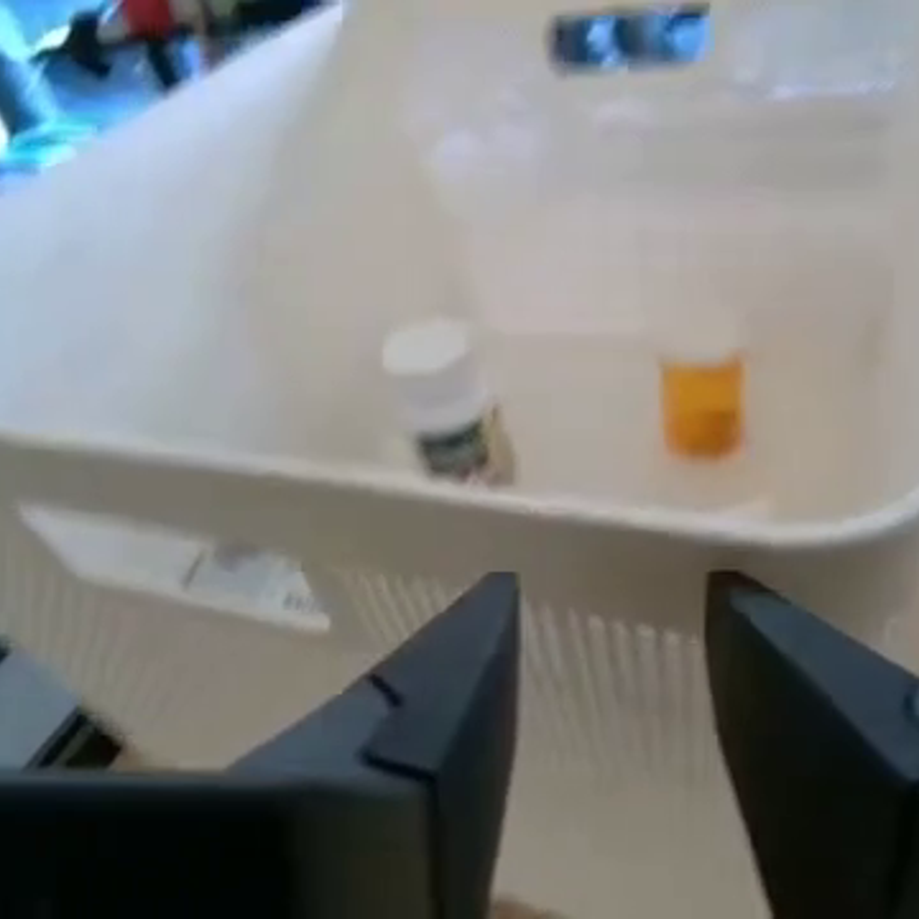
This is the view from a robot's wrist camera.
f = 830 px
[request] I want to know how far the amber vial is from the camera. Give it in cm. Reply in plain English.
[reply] In this image, the depth of the amber vial is roughly 39.7 cm.
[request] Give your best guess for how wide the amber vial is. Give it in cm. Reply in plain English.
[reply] The real width of the amber vial is roughly 3.8 cm.
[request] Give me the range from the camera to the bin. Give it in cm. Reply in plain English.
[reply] The bin sits 30.5 cm from the camera.
